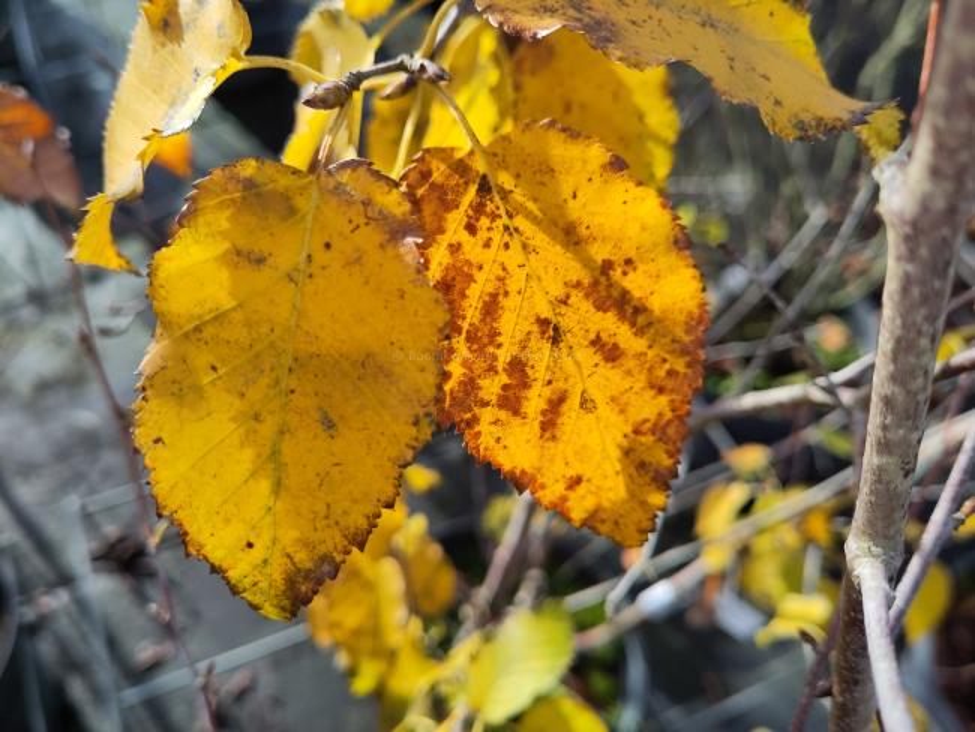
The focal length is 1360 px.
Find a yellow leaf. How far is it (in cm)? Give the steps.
Pixel: (288, 371)
Opposite edges: (261, 609), (306, 177)
Apparent size = √((306 - 261)² + (609 - 177)²) = 434 px
True size ≈ 6.2 cm
Depth = focal length · true size / apparent size = 1360 · 6.2 / 434 = 19.4 cm
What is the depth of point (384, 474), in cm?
19.4
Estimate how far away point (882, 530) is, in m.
0.174
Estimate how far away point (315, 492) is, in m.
0.193
